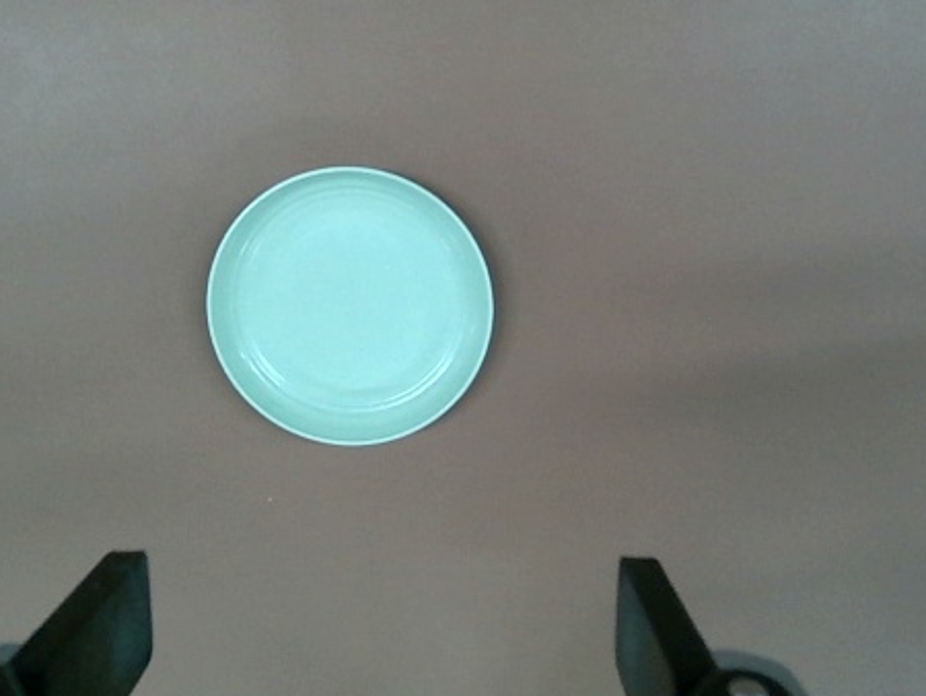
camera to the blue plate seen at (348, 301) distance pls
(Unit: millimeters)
575 millimeters

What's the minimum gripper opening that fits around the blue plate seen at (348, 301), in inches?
7.8 inches

